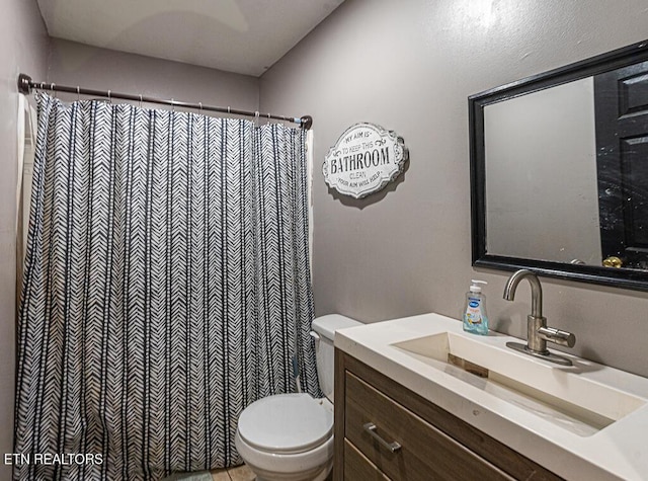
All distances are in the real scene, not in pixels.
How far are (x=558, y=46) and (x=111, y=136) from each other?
6.01 feet

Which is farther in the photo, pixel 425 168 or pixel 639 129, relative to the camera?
pixel 425 168

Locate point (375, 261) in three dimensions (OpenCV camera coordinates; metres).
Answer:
(0.24, 0.10, 1.76)

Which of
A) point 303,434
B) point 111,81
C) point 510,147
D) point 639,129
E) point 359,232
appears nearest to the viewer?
point 639,129

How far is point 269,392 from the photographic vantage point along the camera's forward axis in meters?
2.06

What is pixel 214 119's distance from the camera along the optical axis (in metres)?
1.95

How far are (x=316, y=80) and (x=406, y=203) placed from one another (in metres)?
1.06

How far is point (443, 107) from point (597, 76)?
51cm

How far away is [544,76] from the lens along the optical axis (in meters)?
1.08

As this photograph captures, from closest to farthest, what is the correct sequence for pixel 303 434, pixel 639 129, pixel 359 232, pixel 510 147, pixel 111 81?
pixel 639 129
pixel 510 147
pixel 303 434
pixel 359 232
pixel 111 81

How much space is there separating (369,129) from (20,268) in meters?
1.75

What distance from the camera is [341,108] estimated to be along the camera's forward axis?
6.44ft

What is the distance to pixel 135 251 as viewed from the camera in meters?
1.78

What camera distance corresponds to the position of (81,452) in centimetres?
172

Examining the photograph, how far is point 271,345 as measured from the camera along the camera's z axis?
2070 millimetres

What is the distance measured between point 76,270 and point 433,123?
1696 mm

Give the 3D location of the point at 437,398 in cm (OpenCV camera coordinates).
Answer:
(25, 35, 82)

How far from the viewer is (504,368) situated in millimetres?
1051

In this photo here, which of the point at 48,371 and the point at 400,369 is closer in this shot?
the point at 400,369

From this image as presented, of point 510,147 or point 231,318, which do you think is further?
point 231,318

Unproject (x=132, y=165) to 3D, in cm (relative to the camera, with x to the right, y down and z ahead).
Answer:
(-93, -36, 179)

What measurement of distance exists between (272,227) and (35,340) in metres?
1.20

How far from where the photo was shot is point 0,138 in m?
1.34
